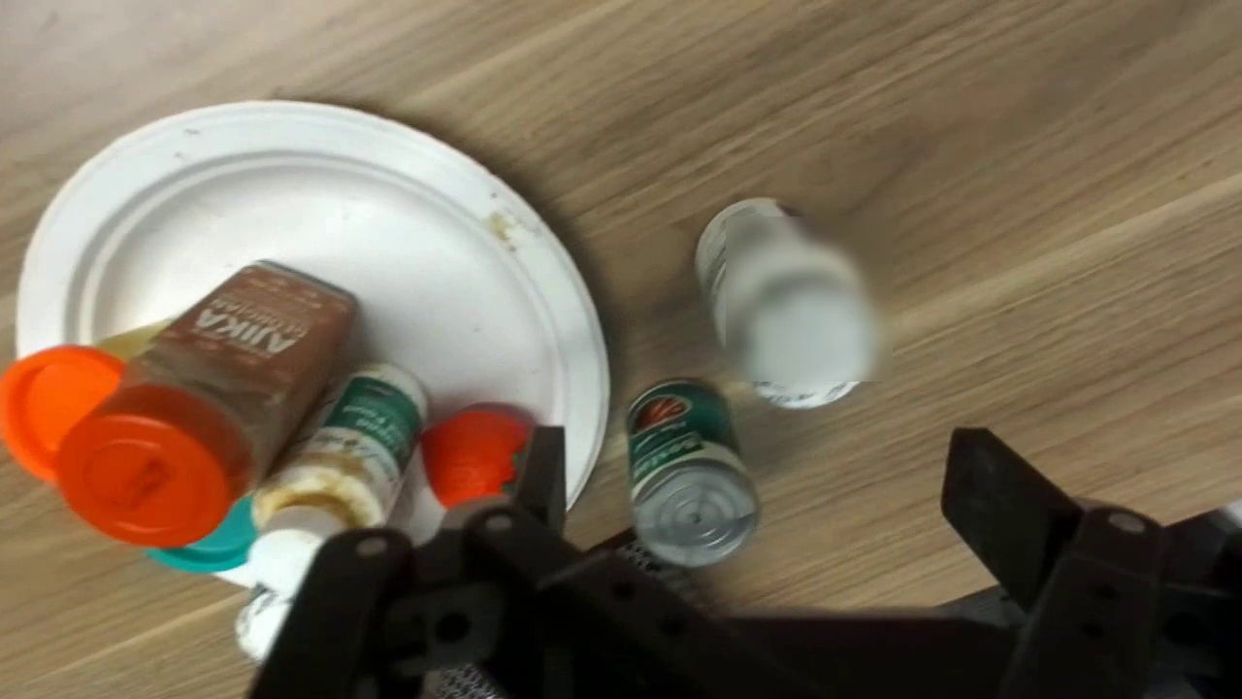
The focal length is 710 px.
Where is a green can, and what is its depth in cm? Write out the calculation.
Pixel: (679, 437)
Edges: (656, 386), (712, 564)
Apparent span = sqrt((712 - 656)^2 + (564 - 386)^2) = 187 px
True span ≈ 7.6 cm
Distance = focal length * true span / apparent span = 710 * 7.6 / 187 = 28.9 cm
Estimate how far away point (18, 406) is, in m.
0.23
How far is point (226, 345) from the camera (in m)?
0.21
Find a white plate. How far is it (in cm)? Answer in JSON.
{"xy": [455, 311], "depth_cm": 28.3}
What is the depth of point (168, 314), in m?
0.28
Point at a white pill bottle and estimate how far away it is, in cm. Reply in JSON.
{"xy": [796, 320], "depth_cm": 20.0}
